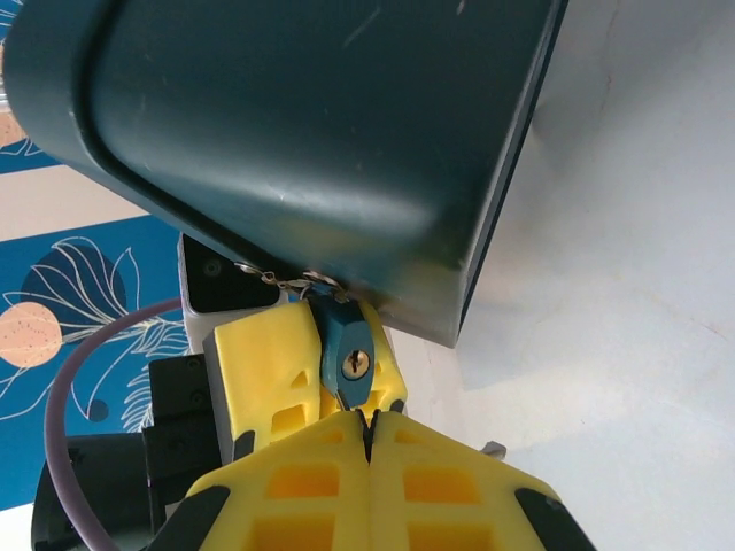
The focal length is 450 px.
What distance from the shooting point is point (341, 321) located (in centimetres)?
11.7

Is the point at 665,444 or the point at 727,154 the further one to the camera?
the point at 665,444

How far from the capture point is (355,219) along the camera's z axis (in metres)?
0.061

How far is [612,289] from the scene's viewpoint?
0.629 feet

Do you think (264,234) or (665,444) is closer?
(264,234)

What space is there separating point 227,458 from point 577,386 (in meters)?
0.180

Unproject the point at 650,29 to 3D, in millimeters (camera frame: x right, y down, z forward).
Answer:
(95, -82, 148)

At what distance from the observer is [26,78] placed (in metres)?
0.065

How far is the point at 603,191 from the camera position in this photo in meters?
0.185

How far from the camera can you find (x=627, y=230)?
17.7 centimetres

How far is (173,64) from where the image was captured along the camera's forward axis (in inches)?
2.38

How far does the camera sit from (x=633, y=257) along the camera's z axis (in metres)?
0.177

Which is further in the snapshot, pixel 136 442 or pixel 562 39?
pixel 136 442

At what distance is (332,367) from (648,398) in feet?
0.472

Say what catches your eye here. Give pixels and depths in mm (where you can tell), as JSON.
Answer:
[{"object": "key", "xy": [343, 402]}, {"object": "starry-night tin", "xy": [287, 138], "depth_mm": 58}, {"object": "small blue-green padlock", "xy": [345, 344], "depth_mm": 117}, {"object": "small silvery chain", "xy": [270, 278]}]

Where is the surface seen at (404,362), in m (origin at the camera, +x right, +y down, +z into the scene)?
(0.058, 0.127, 0.663)

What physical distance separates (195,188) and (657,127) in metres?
0.156
